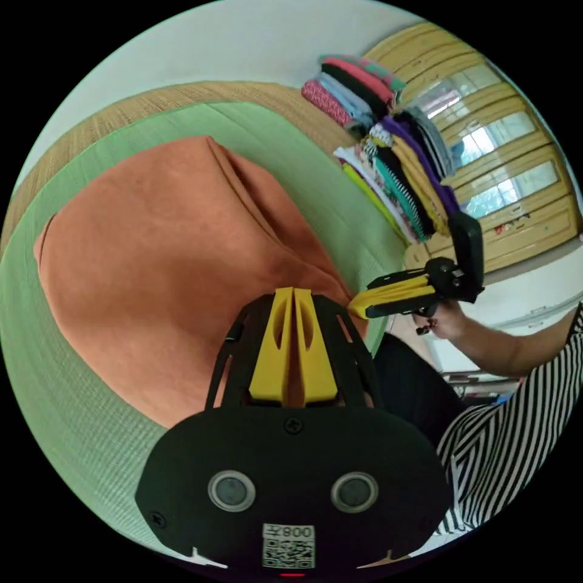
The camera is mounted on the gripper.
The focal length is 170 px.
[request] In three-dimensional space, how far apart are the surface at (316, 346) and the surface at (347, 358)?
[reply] 1.6 centimeters
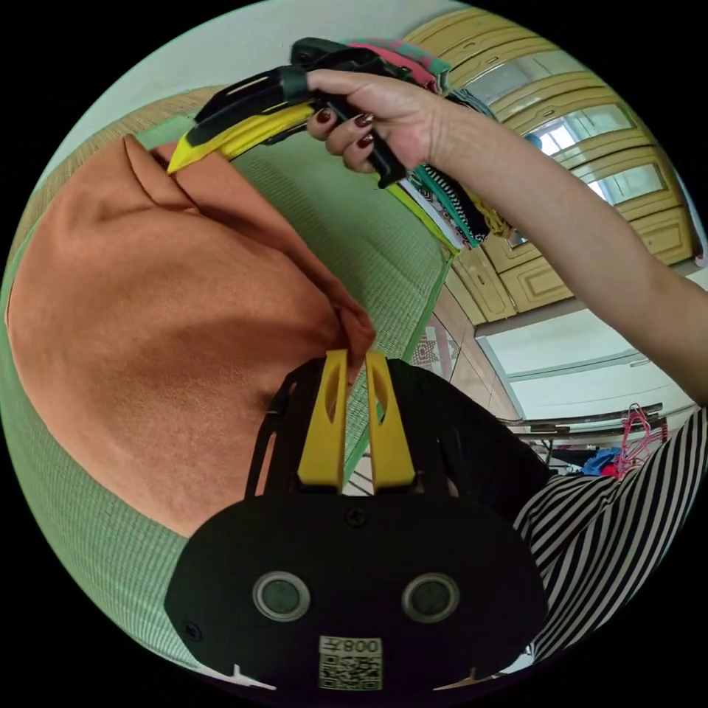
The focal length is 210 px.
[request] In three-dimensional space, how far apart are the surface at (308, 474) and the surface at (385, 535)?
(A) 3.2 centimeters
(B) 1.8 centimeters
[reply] (A) 3.2 centimeters
